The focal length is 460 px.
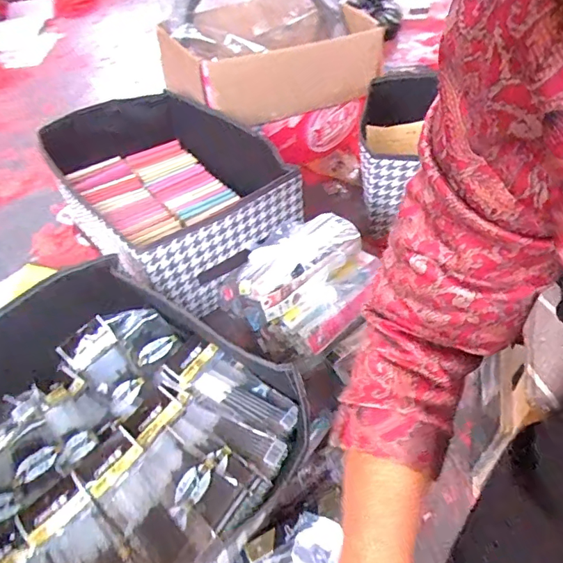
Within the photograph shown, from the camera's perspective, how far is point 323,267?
24.14 inches

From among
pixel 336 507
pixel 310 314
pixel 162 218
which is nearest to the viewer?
pixel 336 507

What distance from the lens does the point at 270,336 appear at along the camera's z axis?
627 mm

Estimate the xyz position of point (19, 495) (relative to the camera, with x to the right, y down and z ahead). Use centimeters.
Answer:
(-29.2, 23.7, 50.7)

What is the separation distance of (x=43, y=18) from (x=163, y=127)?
1.341 m

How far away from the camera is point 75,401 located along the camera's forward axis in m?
0.579

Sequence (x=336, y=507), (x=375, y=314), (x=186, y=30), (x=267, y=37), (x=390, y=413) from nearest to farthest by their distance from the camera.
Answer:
(x=390, y=413)
(x=375, y=314)
(x=336, y=507)
(x=186, y=30)
(x=267, y=37)

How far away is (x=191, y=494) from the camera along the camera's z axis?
0.481 m

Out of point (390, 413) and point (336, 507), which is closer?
point (390, 413)

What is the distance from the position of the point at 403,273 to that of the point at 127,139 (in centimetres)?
78.1

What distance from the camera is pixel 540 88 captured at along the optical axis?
124 millimetres

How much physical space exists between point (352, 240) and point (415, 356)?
37.3 cm

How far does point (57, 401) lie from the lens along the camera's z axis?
570 millimetres

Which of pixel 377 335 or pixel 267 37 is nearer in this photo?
pixel 377 335

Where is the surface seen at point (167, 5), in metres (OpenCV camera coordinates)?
(-0.256, -0.620, 1.022)

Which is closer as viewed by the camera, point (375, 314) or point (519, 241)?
point (519, 241)

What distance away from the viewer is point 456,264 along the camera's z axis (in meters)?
0.231

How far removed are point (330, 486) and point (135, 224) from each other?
518 millimetres

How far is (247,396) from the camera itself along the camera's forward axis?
22.24 inches

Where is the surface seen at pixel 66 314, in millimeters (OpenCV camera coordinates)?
(-280, 43, 593)

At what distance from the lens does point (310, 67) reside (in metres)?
0.896

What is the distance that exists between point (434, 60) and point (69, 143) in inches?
43.70

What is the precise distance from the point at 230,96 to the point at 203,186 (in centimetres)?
16.9
